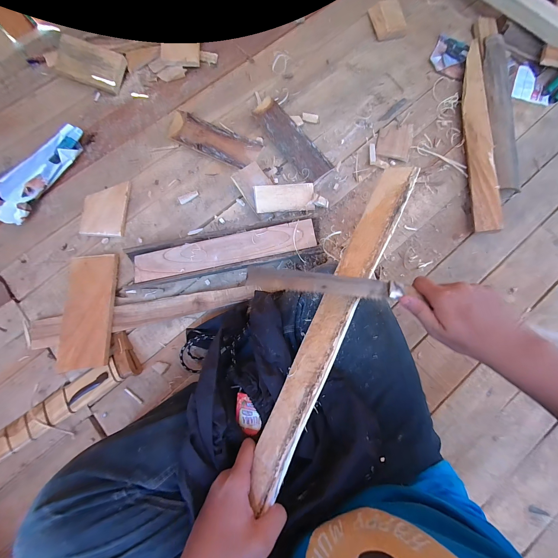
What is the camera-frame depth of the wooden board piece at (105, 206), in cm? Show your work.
Edges: (119, 183), (119, 237)
Actual span across the line of sight ~ 12.7 cm
Apparent span = 237 - 183 = 54 px
Focal length ~ 240 px
Distance from the camera = focal length * actual span / apparent span = 240 * 12.7 / 54 = 56.4 cm
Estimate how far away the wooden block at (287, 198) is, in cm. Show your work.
Edges: (254, 199), (314, 195)
Actual span across the line of sight ~ 14.1 cm
Apparent span = sqrt((314 - 254)**2 + (199 - 195)**2) = 60 px
Distance from the camera = focal length * actual span / apparent span = 240 * 14.1 / 60 = 56.4 cm
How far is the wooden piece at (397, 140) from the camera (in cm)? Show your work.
Edges: (395, 123), (395, 161)
Actual span across the line of sight ~ 9.5 cm
Apparent span = 161 - 123 = 38 px
Distance from the camera = focal length * actual span / apparent span = 240 * 9.5 / 38 = 60.0 cm
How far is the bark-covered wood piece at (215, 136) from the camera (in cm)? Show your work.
Edges: (170, 122), (256, 157)
Actual span across the line of sight ~ 23.5 cm
Apparent span = sqrt((256 - 170)**2 + (157 - 122)**2) = 93 px
Distance from the camera = focal length * actual span / apparent span = 240 * 23.5 / 93 = 60.6 cm
